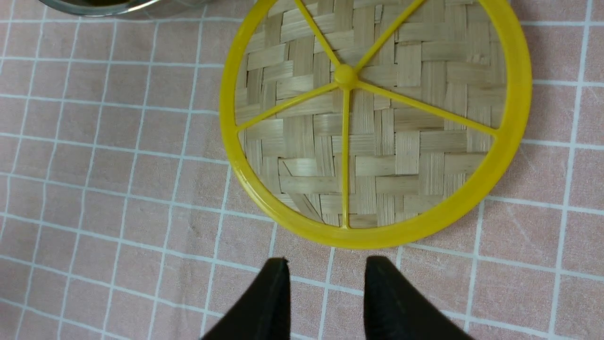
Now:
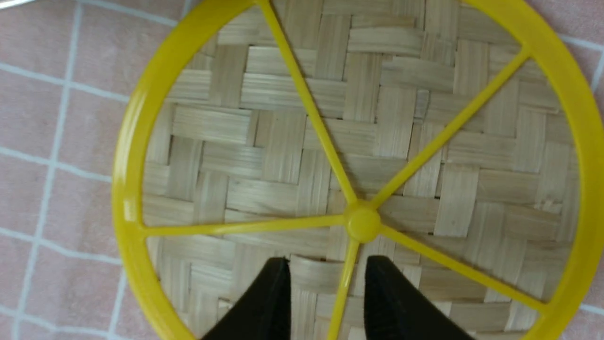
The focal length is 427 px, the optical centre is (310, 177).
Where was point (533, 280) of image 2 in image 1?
[480, 111]
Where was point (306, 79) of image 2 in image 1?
[313, 18]
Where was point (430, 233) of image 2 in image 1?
[395, 86]
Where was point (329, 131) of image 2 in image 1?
[327, 40]
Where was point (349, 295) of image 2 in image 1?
[350, 134]
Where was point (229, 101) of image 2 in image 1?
[275, 42]
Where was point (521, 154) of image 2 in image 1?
[449, 29]
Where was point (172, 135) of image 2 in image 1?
[248, 70]
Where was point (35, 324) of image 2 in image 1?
[179, 207]
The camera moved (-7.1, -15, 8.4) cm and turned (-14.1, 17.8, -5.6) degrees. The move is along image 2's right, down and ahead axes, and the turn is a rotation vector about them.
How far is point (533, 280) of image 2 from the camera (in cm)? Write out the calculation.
In image 1: (480, 111)
Lens distortion: small
Without the rotation = (480, 111) rotated by (14.1, -17.8, 5.6) degrees = (355, 17)
Shift in y = 17 - 280 = -263 px
Pixels from centre = 17 - 177 = -160 px
Depth = (focal length · move down - pixels from centre · move ahead) / shift = (427 · (-15) - (-160) · 8.4) / (-263) = (-6405 - (-1344)) / (-263) = -5061 / (-263) = 19.2 cm
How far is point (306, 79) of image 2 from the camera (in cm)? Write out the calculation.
In image 1: (313, 18)
Lens distortion: small
Without the rotation = (313, 18) rotated by (14.1, -17.8, 5.6) degrees = (191, -134)
Shift in y = -134 - 79 = -213 px
Pixels from centre = -134 - 177 = -311 px
Depth = (focal length · move down - pixels from centre · move ahead) / shift = (427 · (-15) - (-311) · 8.4) / (-213) = (-6405 - (-2612.4)) / (-213) = -3792.6 / (-213) = 17.8 cm
